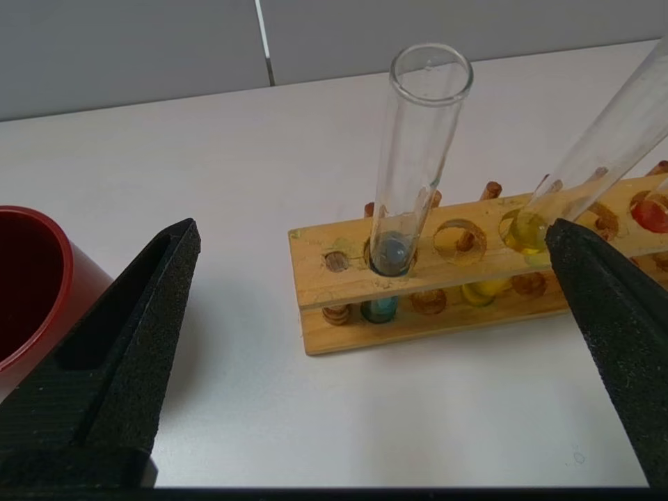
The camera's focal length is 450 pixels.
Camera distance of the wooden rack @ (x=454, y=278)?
~0.188 m
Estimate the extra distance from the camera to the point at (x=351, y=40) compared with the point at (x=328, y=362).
~0.075 m
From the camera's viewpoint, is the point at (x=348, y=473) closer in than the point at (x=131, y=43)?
Yes
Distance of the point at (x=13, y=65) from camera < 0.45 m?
Yes
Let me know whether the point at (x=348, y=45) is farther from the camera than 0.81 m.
No
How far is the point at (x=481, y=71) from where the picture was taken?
~0.369 m
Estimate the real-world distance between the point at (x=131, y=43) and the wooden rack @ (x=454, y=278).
~0.276 m
